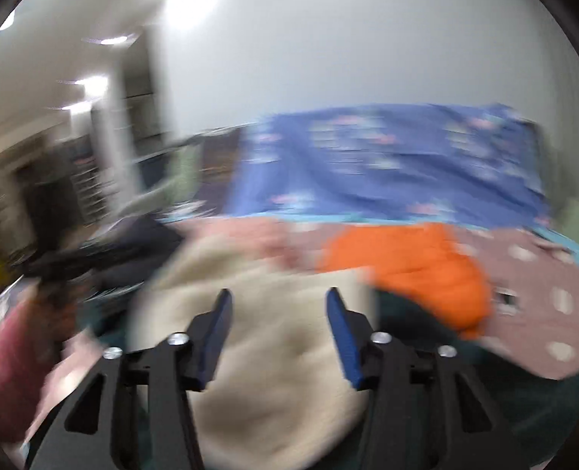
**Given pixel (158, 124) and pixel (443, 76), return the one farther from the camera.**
pixel (158, 124)

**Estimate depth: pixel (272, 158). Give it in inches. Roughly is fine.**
42 in

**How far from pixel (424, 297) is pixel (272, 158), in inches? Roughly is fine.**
38 in

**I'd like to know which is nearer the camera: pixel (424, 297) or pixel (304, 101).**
pixel (424, 297)

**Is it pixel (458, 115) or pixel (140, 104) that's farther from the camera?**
pixel (140, 104)

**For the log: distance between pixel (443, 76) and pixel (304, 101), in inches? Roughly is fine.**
29 in

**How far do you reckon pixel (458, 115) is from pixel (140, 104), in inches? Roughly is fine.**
151 in

